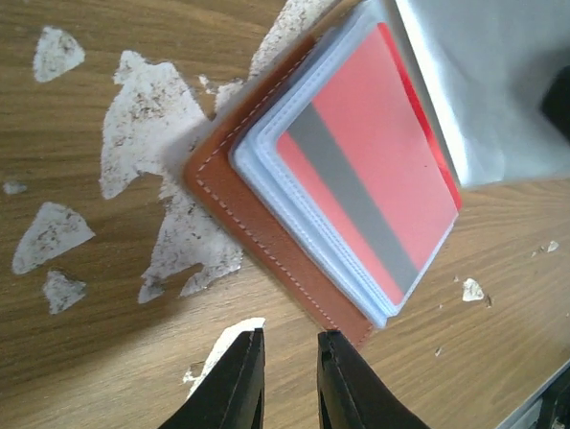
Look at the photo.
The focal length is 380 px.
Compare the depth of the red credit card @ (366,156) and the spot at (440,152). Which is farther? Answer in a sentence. Of the red credit card @ (366,156) and the spot at (440,152), the one sitting further away is the spot at (440,152).
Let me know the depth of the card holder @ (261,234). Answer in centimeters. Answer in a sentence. From the viewpoint of this photo, the card holder @ (261,234) is 11.2 cm away.
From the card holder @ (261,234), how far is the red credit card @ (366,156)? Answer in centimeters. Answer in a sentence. The 3D distance between the card holder @ (261,234) and the red credit card @ (366,156) comes to 4.1 cm.
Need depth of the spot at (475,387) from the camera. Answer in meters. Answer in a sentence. The spot at (475,387) appears at a camera distance of 0.243 m.
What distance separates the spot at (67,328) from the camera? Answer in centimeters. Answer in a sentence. The range from the camera to the spot at (67,328) is 8.9 cm.
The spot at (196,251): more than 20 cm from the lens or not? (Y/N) N
